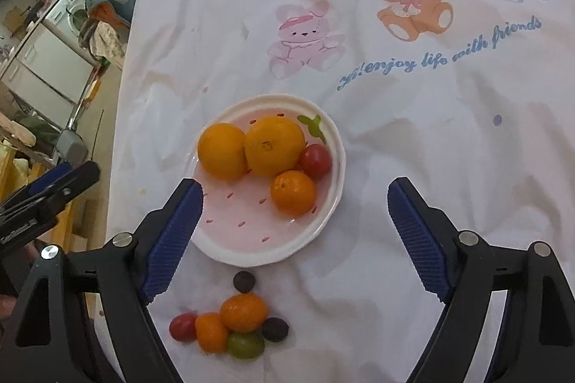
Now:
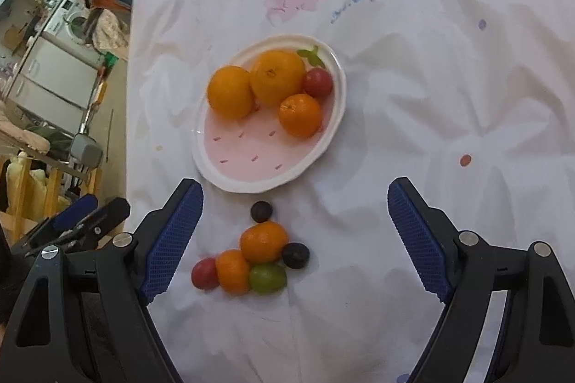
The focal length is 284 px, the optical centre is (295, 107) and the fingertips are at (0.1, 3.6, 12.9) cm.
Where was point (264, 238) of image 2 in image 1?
[245, 310]
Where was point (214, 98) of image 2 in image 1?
[204, 156]
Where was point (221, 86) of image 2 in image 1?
[213, 148]
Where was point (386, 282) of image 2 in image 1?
[360, 372]
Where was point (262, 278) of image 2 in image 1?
[239, 345]
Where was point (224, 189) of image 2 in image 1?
[207, 255]
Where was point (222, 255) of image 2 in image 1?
[200, 317]
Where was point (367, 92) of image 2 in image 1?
[367, 178]
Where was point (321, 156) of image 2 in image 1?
[311, 241]
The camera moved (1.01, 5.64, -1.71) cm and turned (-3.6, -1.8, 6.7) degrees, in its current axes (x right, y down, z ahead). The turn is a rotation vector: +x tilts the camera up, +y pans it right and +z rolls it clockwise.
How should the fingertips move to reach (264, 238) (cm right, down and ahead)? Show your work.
Same point in image 1: (245, 310)
Lens distortion: too large to triangulate
Estimated depth ≈ 22.5 cm
Right of the camera ≈ -2.7 cm
Down from the camera ≈ 11.3 cm
Offset = (right, down, depth) − fingertips = (-2.7, 11.3, 22.5) − (0.1, 3.6, 12.9) = (-2.8, 7.7, 9.6) cm
If I closed now, would that point be between the fingertips? no
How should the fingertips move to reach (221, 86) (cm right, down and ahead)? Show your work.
Same point in image 1: (213, 148)
Lens distortion: small
Without the rotation = (213, 148) rotated by (3.6, 1.8, -6.7) degrees = (227, 138)
Disparity in y = 138 − 86 = 52 px
Pixels from centre = 138 − 107 = 31 px
Depth = (focal length × move down − pixels from centre × move ahead) / disparity = (284 × 5.64 − 31 × (-1.71)) / 52 = (1601.76 − (-53.01)) / 52 = 1654.77 / 52 = 31.8 cm
Right of the camera ≈ -8.5 cm
Down from the camera ≈ -2.4 cm
Offset = (right, down, depth) − fingertips = (-8.5, -2.4, 31.8) − (0.1, 3.6, 12.9) = (-8.6, -6.0, 18.9) cm
If I closed now, would that point be between the fingertips? no
